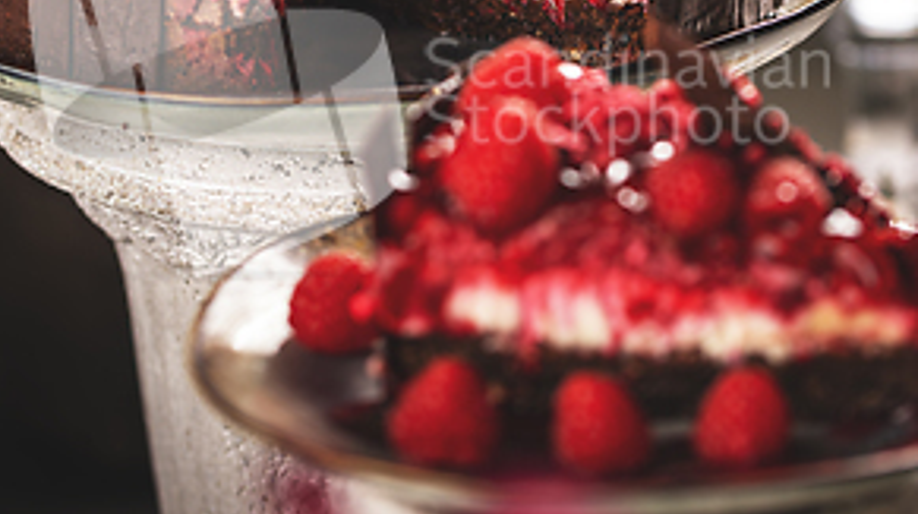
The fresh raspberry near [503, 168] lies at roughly 45.4 centimetres from the camera.
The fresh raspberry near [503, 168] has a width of 1.9 centimetres.
